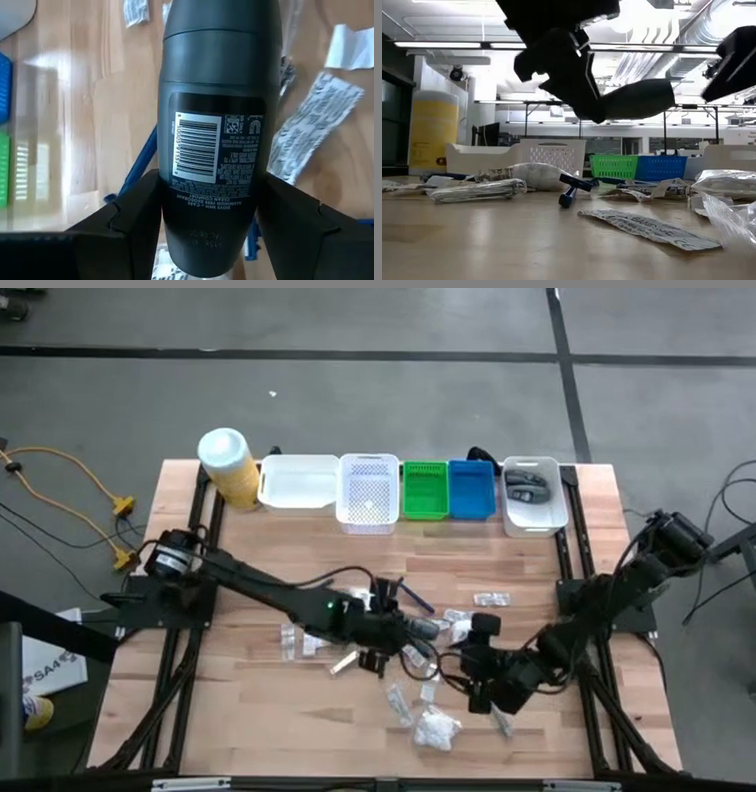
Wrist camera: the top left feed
<question>How much more distant from the viewpoint is the spot at pixel (94, 129) than the dark deodorant stick seen at (217, 132) (mm)? Roughly is fine. Digits only.</question>
<answer>183</answer>
<question>How far is the spot at pixel (127, 129) beyond the spot at pixel (167, 258) as seen from the camera (mm)? Roughly is fine. Digits only.</question>
<answer>59</answer>
<question>Okay, the spot at pixel (99, 126) versus the spot at pixel (172, 28): which one's closer to the camera?</question>
<answer>spot at pixel (172, 28)</answer>
<question>What's the camera's distance to the spot at pixel (296, 182) (mm)? Roughly is fine. Digits only.</question>
<answer>174</answer>
<question>Find the real distance, not the image one, between the spot at pixel (245, 254) and the spot at pixel (167, 258). (Unit: mm) Roughly is fine. Digits only.</question>
<answer>60</answer>
<question>Could you work out the distance between the spot at pixel (94, 129) and the dark deodorant stick seen at (217, 132) (mm)? Roughly is fine. Digits only.</question>
<answer>212</answer>
<question>Camera-to-spot at pixel (245, 254) range (mm)? Roughly is fine. Digits only.</question>
<answer>163</answer>
